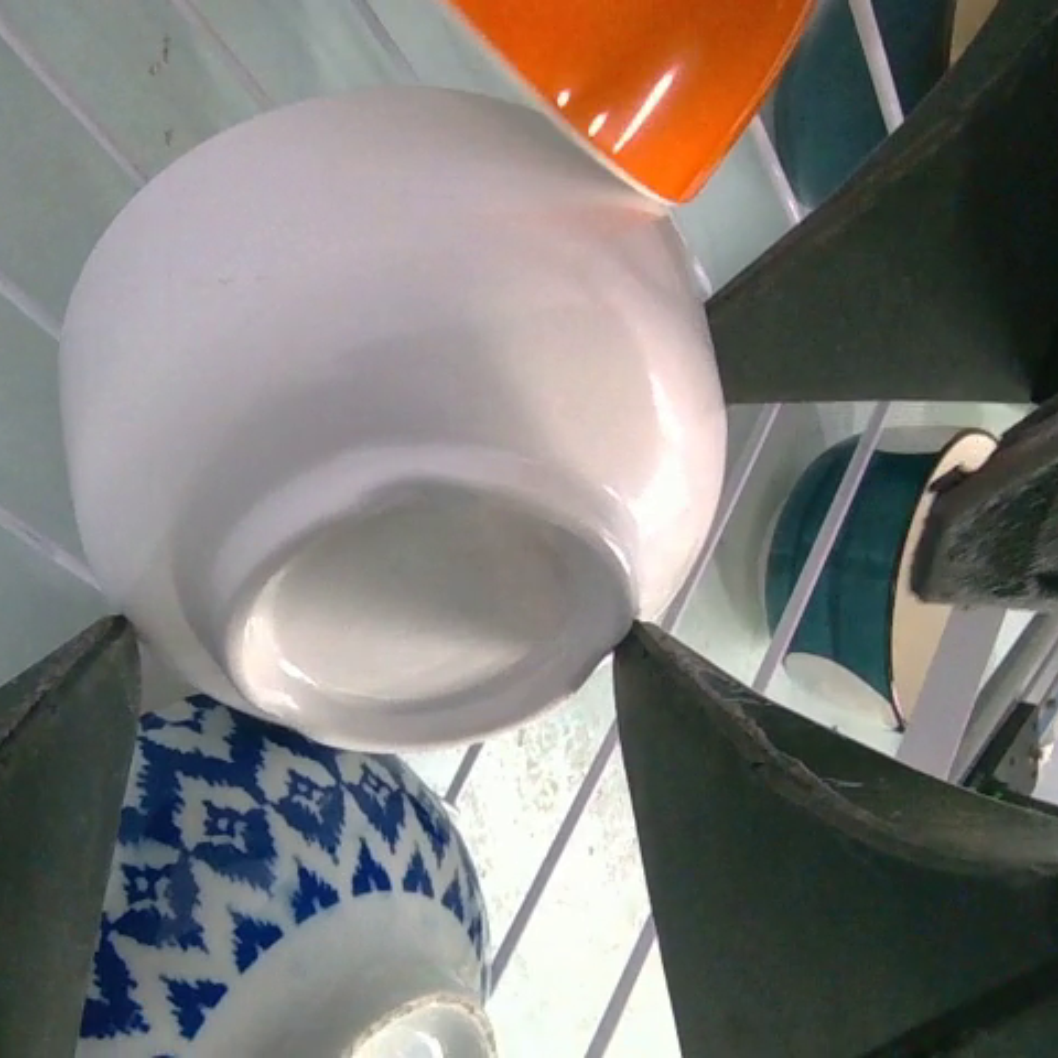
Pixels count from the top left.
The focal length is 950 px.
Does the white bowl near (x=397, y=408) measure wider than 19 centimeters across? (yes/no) No
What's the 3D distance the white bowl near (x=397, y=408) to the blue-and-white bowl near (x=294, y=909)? Roughly 7.6 centimeters.
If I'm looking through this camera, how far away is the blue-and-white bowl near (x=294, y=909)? 13.9 centimeters.
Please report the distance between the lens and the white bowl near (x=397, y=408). Roughly 11.3 centimeters.
